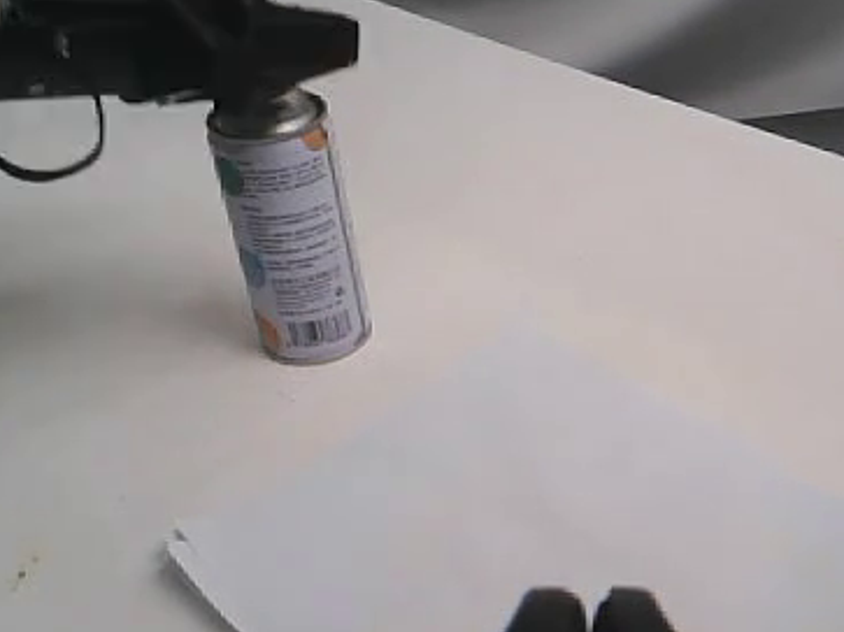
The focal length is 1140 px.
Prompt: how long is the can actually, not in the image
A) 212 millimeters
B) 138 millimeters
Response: B)

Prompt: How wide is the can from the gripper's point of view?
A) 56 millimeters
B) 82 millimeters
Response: A)

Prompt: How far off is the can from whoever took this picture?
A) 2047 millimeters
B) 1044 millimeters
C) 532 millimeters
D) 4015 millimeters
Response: C)

